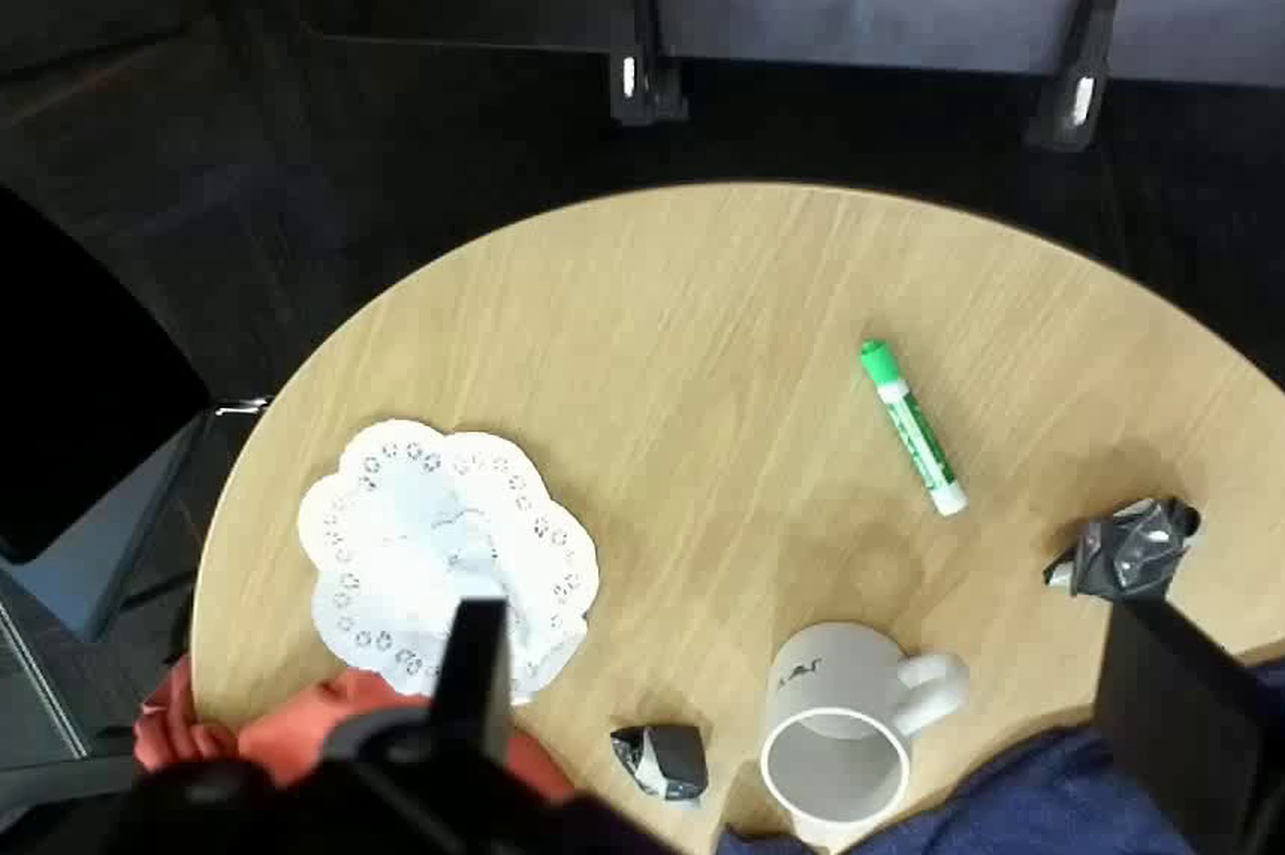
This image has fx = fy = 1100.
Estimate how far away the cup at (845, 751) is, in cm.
70.8
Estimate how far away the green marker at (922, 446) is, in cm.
68.6
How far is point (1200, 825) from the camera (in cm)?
13.4
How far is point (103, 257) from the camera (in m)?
1.595
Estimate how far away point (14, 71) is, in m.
1.353
